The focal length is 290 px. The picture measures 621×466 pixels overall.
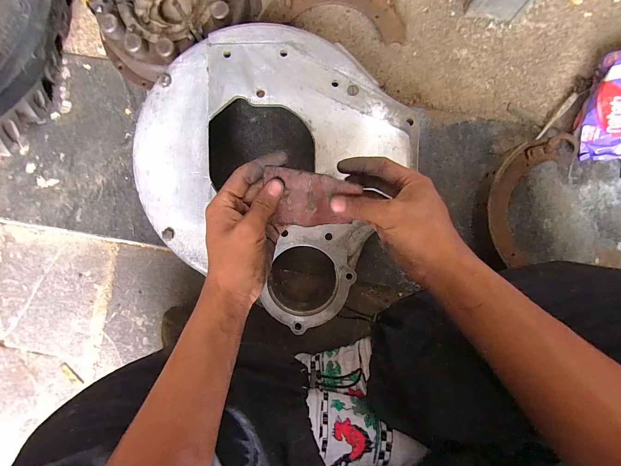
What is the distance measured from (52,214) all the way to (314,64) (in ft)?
1.574

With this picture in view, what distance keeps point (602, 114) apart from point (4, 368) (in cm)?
100.9

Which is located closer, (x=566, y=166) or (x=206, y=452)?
(x=206, y=452)

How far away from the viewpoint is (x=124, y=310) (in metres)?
0.475

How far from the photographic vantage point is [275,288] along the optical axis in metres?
0.451

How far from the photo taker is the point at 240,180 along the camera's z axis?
0.291 meters

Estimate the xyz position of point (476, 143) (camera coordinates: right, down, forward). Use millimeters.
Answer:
(264, -143, 464)

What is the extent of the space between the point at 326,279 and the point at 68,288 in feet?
1.400

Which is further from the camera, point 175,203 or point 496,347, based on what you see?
point 175,203

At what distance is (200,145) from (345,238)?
0.228m

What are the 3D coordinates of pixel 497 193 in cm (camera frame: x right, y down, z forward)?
(27.4, -5.8, 42.7)

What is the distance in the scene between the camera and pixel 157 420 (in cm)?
24.9

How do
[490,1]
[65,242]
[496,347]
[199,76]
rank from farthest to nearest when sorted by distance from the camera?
[65,242] > [490,1] > [199,76] > [496,347]

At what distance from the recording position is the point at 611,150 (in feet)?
1.376

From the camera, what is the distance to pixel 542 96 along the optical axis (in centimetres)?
46.5

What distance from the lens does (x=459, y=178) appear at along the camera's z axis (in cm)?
46.2

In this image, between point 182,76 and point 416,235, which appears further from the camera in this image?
point 182,76

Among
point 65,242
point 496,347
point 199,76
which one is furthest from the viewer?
point 65,242

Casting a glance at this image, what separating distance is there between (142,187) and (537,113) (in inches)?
23.87

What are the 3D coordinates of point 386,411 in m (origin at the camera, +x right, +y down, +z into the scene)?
(0.092, 0.213, 0.350)

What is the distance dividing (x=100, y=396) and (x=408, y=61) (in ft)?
2.002

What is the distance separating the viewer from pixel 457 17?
46.3cm

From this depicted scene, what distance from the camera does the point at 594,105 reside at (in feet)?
1.405
